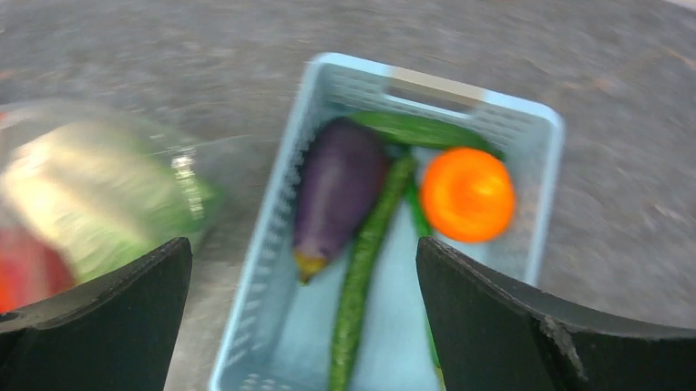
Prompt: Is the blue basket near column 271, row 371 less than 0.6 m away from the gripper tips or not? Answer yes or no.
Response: Yes.

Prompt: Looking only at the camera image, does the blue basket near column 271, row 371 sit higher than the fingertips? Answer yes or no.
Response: No.

